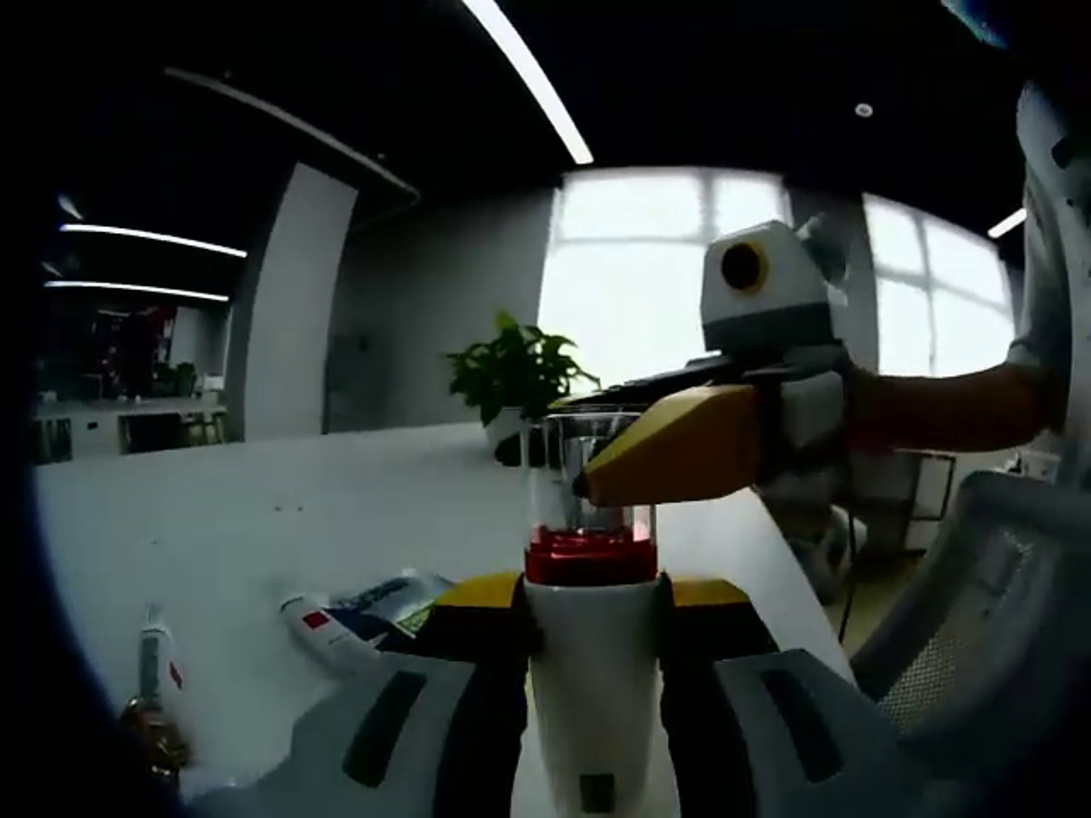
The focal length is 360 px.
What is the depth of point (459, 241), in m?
2.490
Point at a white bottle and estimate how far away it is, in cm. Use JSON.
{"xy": [592, 699], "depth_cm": 8.3}
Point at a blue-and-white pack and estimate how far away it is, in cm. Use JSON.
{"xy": [389, 600], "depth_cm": 22.7}
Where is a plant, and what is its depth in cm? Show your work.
Position in the image: (512, 367)
Edges: (463, 402), (563, 336)
Span in pixels = √((563 - 463)² + (402 - 336)²) = 120 px
Physical span ≈ 31.0 cm
Distance from the camera = focal length · physical span / span in pixels = 360 · 31.0 / 120 = 93.0 cm
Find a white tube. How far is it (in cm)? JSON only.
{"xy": [324, 626], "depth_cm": 14.7}
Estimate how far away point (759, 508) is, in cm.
56.5
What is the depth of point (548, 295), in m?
2.366
